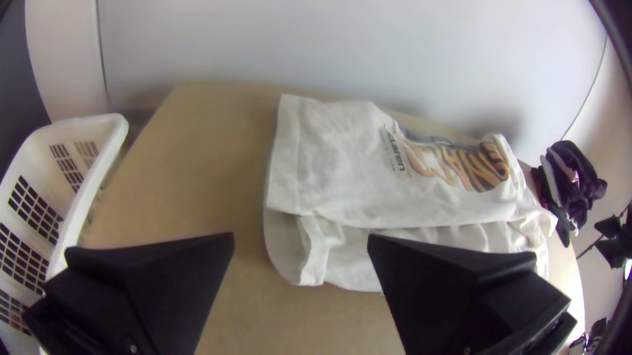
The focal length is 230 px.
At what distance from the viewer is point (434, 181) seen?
27.5 centimetres

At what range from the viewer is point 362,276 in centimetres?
17.9

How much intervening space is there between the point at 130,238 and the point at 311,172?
0.204 metres

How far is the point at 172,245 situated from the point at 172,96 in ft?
1.197

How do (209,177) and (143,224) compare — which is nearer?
(143,224)

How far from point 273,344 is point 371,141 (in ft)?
0.888

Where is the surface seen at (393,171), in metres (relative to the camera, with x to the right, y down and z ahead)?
(0.122, -0.013, 0.279)

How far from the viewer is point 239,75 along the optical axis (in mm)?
478

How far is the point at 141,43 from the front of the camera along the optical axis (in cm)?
37.8

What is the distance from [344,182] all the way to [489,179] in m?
0.323

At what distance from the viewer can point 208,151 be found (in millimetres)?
267

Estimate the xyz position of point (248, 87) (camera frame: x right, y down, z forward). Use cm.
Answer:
(-9.3, -17.1, 37.9)

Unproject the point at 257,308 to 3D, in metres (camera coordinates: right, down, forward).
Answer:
(-0.035, 0.106, 0.167)

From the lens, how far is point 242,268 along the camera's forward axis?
18.8cm

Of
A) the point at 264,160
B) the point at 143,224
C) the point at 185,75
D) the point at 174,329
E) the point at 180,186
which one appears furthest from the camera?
the point at 185,75

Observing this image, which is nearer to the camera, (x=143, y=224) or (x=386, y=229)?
(x=143, y=224)

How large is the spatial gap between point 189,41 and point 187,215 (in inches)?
16.69

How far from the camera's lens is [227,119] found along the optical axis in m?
0.313

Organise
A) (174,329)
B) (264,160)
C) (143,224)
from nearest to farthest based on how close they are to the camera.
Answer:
(174,329)
(143,224)
(264,160)

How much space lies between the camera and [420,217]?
0.236 meters

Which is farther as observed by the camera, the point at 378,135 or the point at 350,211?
the point at 378,135

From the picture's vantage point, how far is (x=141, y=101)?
1.664 ft

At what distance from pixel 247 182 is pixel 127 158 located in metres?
0.171
